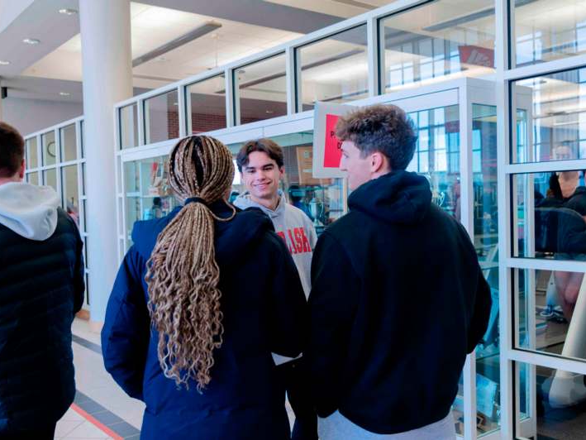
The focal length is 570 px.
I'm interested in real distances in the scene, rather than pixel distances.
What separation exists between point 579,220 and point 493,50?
89 cm

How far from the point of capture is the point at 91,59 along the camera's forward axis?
6220 mm

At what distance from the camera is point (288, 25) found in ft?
24.1

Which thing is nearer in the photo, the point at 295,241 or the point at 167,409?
the point at 167,409

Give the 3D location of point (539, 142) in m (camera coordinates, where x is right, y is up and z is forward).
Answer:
(1.12, 0.35, 2.62)

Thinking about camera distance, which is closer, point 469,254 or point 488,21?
point 469,254

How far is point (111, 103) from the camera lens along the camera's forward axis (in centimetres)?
625

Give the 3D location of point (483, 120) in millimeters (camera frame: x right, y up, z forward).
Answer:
(902, 471, 2724)

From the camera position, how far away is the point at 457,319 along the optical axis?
1.49 m

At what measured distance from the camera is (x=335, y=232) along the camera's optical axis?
1437 mm

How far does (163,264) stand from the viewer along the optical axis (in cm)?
137

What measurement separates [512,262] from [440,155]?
0.62 meters

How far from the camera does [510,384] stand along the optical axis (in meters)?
2.74

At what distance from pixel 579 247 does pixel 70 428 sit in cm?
319

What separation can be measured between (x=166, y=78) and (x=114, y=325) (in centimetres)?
1056

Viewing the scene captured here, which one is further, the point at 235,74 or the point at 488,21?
the point at 235,74

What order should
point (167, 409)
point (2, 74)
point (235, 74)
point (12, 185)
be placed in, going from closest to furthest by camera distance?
point (167, 409) → point (12, 185) → point (235, 74) → point (2, 74)

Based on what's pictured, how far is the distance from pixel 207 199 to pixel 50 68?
391 inches

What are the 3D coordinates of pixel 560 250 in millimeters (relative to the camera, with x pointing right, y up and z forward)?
(1202, -135, 2593)

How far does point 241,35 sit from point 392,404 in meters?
8.66

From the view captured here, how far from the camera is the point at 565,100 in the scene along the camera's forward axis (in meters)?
2.54

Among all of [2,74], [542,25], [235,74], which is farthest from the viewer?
[2,74]

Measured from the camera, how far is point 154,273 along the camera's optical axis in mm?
1378
